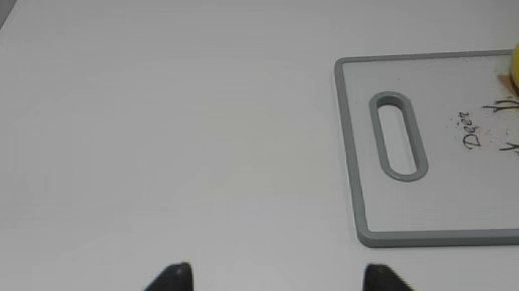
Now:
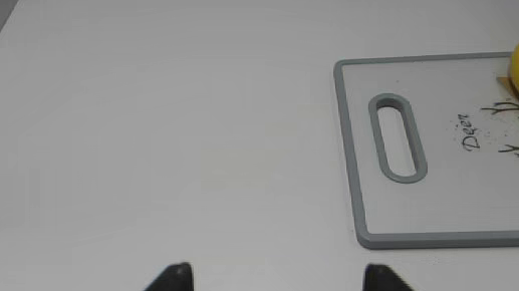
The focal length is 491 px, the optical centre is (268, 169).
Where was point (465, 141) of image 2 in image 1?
[465, 140]
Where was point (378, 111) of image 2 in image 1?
[379, 110]
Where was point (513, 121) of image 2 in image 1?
[514, 120]
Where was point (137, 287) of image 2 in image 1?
[136, 285]
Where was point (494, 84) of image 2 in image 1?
[495, 82]
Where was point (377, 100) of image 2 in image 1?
[378, 98]
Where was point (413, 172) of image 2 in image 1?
[413, 170]
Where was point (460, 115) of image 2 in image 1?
[461, 113]
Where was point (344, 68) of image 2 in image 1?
[345, 66]
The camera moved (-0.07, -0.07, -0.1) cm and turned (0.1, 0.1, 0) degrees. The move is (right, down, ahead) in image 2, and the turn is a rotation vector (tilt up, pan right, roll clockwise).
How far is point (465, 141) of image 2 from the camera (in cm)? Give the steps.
In image 1: (465, 140)
Lens distortion: small
With the camera's turn undone = (465, 140) rotated by (-0.1, -0.1, 0) degrees = (464, 141)
Parallax in x = 464 - 465 = -1 px, too small to triangulate
Estimated depth ≈ 44.7 cm
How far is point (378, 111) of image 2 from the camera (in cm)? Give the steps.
In image 1: (379, 110)
Lens distortion: small
With the camera's turn undone = (379, 110) rotated by (-0.1, -0.1, 0) degrees = (378, 111)
Parallax in x = 378 - 378 = 0 px, too small to triangulate
Estimated depth ≈ 48.4 cm
